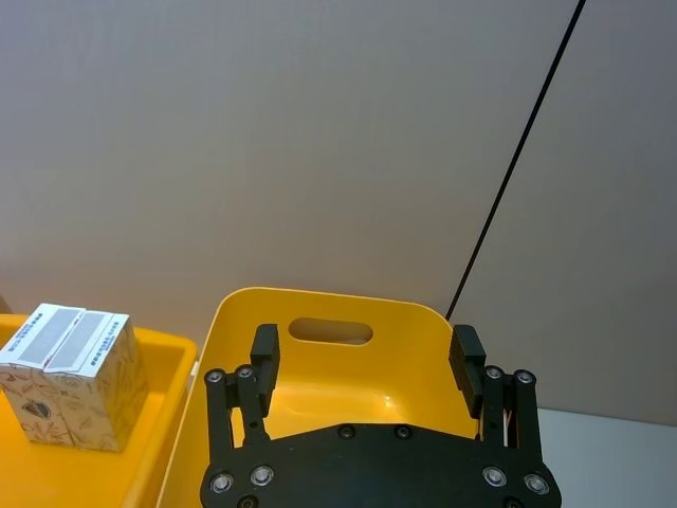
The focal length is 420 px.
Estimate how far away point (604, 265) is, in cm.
35.3
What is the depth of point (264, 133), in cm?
30.0
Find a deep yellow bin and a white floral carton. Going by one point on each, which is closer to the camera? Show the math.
Deep yellow bin: at (394, 378), depth ≈ 42.9 cm
White floral carton: at (95, 370), depth ≈ 28.3 cm
Comparison: 28.3 < 42.9
Closer: white floral carton
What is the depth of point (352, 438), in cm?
11.8
